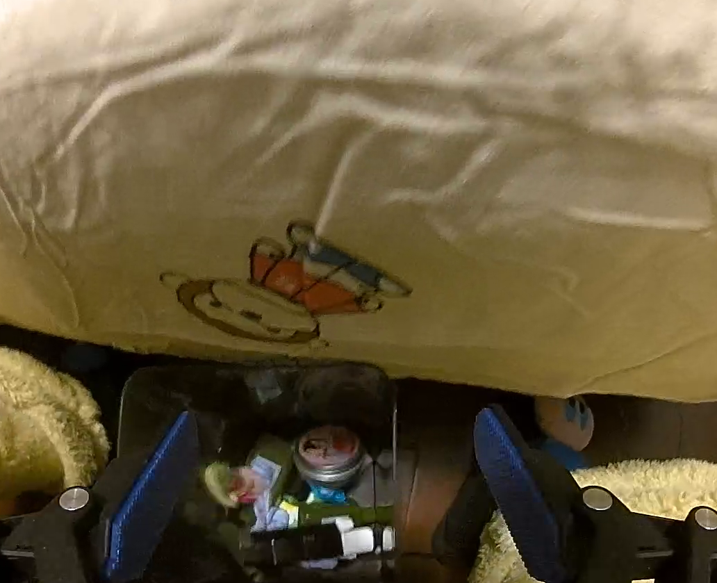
Input: please estimate depth for the spot at pixel (244,81)
[meters]
Output: Around 0.086 m
Input: please estimate depth for the spot at pixel (239,354)
[meters]
Output: Around 0.267 m
Input: please estimate depth for the spot at pixel (593,71)
[meters]
Output: Around 0.070 m
Input: please estimate depth for the spot at pixel (508,319)
[meters]
Output: Around 0.155 m
